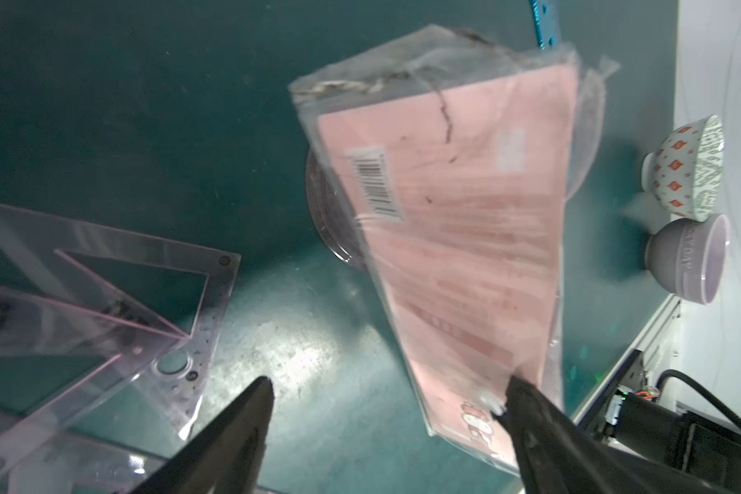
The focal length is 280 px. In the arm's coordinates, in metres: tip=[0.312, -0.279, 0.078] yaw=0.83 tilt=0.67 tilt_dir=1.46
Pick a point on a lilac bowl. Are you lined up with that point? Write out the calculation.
Lilac bowl: pixel (687, 249)
Spot straight below the gripper: (327, 330)
Gap right in the picture ≈ 0.447 m
Gap up in the picture ≈ 0.015 m
Picture right, in the arm's axes = (cos(yaw), sin(yaw)) = (cos(0.83), sin(0.83)) = (0.675, 0.738)
Picture up, in the arm's axes = (-sin(yaw), cos(yaw)) = (-0.738, 0.675)
Move = gap right × picture right + gap up × picture up = 0.447 × (0.675, 0.738) + 0.015 × (-0.738, 0.675) = (0.291, 0.340) m
Target = tip + move = (0.312, -0.279) + (0.291, 0.340) = (0.603, 0.061) m
Distance to move = √(0.291² + 0.340²) = 0.448 m
Lined up (within 0.02 m)? 0.448 ≥ 0.02, so no
